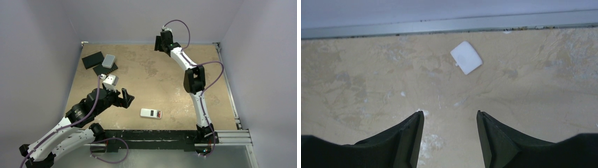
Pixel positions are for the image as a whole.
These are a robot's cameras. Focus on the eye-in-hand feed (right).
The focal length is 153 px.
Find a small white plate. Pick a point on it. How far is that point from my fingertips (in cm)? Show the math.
Where the fingertips would meet: pixel (450, 113), depth ≈ 14.8 cm
Small white plate: pixel (466, 57), depth ≈ 24.9 cm
Ahead = object depth − fingertip depth = 24.9 − 14.8 = 10.1 cm
Right of the fingertips ≈ 2.5 cm
Down from the fingertips ≈ -7.2 cm
Straight-line distance = √(ahead² + right² + down²) = √(10.1² + 2.5² + (-7.2)²) = 12.7 cm
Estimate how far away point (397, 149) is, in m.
0.075
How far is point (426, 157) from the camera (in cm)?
24.5
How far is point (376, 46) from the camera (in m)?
0.289
